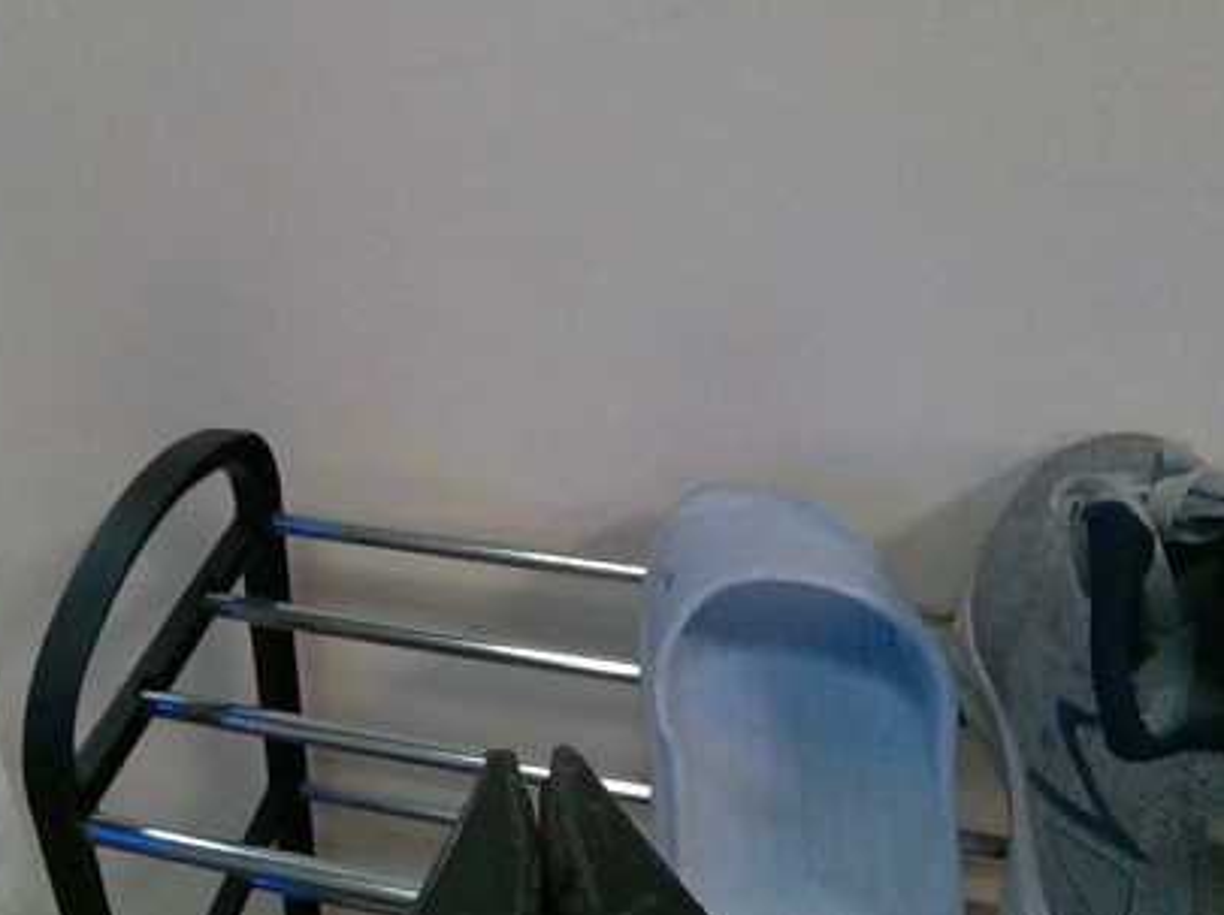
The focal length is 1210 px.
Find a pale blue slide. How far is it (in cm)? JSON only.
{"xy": [796, 690], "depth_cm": 40.0}
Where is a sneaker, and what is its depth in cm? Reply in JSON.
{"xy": [1201, 892], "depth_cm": 24.1}
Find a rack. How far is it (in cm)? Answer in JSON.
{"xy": [267, 623], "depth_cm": 46.2}
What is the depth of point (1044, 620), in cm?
33.4
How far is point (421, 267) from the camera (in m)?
0.48
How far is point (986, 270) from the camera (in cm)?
43.3
